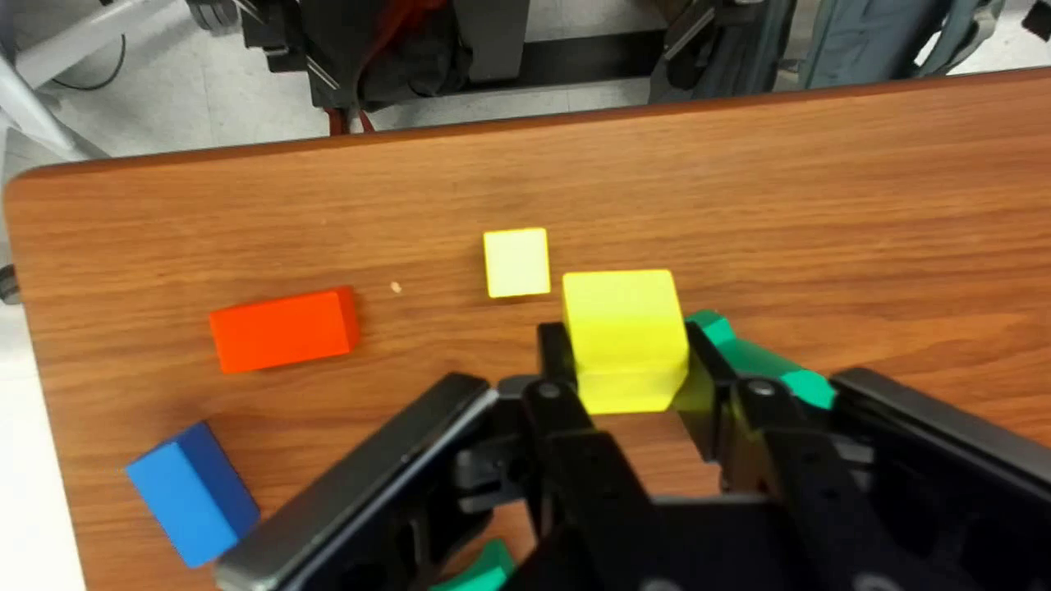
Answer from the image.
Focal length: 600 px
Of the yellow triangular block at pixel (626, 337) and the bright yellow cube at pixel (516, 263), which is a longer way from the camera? The bright yellow cube.
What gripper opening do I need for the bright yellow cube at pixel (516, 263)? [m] Around 0.031 m.
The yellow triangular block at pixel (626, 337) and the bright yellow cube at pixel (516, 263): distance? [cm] Around 13.4 cm.
